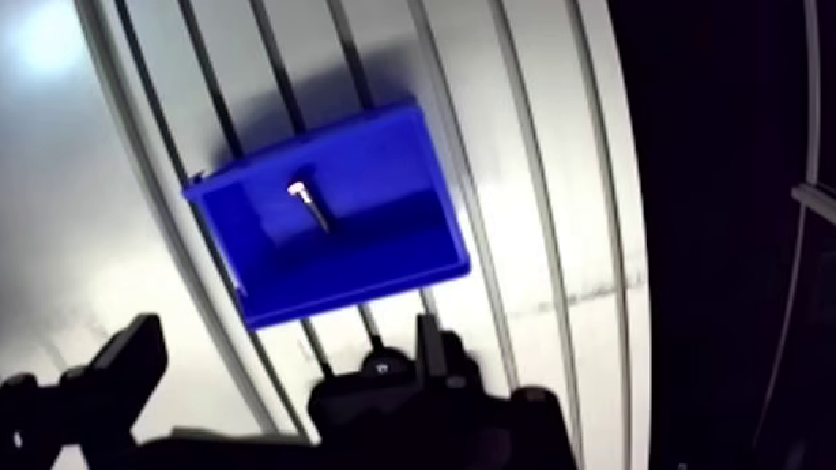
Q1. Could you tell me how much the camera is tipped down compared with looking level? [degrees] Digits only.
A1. 68

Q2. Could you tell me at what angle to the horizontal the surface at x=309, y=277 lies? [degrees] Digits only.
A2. 82

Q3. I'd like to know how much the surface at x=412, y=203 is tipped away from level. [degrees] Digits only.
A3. 5

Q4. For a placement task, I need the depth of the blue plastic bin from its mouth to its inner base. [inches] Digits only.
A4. 2.8

